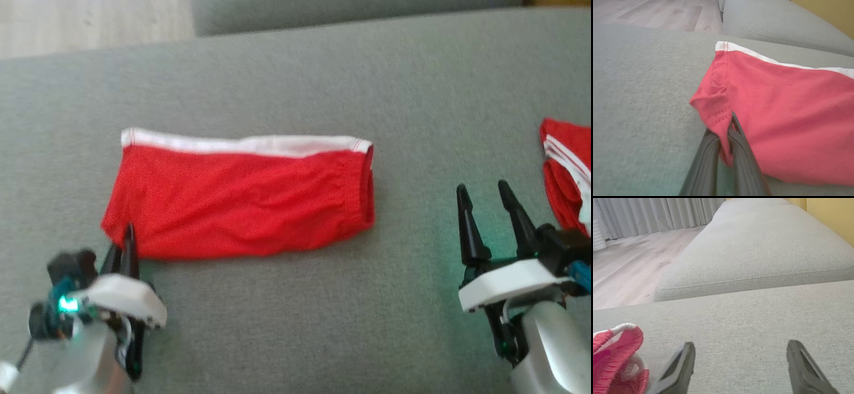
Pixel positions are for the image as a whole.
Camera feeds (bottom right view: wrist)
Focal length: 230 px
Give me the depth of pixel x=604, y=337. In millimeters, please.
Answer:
It's roughly 184 millimeters from the lens.
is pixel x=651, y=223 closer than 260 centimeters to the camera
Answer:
No
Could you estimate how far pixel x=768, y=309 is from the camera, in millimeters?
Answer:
I'd say 307 millimeters.
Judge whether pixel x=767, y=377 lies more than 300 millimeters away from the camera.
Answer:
No
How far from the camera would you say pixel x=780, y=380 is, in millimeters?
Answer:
Somewhere near 187 millimeters.
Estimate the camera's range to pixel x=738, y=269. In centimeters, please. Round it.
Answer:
It's roughly 57 centimeters from the lens.
